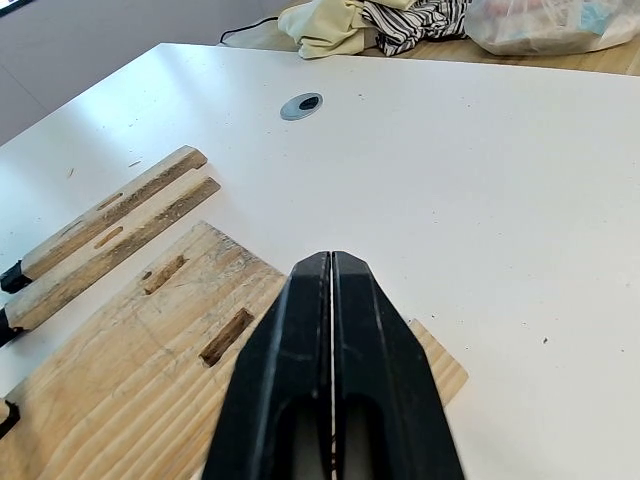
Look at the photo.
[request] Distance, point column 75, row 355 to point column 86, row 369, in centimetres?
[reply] ~2.0 centimetres
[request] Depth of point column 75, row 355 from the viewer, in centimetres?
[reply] ~21.2 centimetres
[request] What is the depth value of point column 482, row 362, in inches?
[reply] ~6.5 inches
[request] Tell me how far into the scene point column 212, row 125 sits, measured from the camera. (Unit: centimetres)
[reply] ~45.0 centimetres
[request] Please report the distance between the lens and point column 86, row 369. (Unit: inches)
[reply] ~7.9 inches
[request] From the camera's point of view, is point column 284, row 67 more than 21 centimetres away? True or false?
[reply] true
